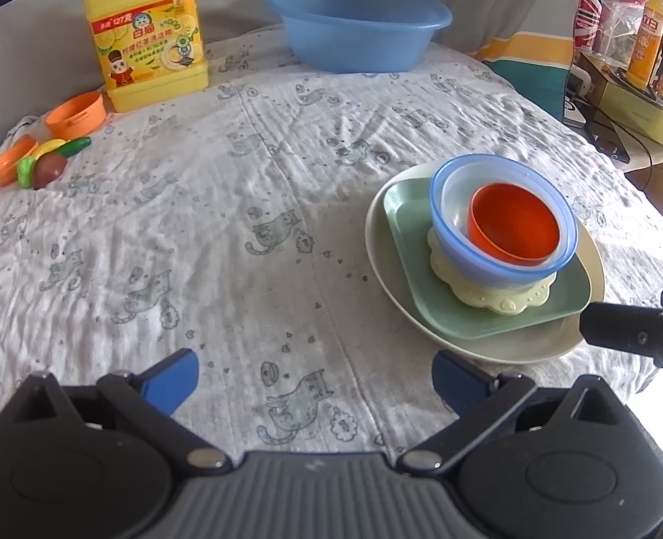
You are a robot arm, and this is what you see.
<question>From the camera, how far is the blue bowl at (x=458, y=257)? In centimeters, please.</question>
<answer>about 20.3 cm</answer>
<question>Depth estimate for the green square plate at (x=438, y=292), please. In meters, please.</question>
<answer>about 0.229 m</answer>
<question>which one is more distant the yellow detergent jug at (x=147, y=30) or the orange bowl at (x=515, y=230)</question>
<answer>the yellow detergent jug</answer>
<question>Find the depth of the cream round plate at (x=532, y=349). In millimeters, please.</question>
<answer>about 201 mm</answer>
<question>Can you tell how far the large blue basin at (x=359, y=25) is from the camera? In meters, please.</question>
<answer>about 0.368 m</answer>
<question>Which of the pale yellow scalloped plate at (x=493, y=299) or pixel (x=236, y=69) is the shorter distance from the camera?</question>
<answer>the pale yellow scalloped plate at (x=493, y=299)</answer>
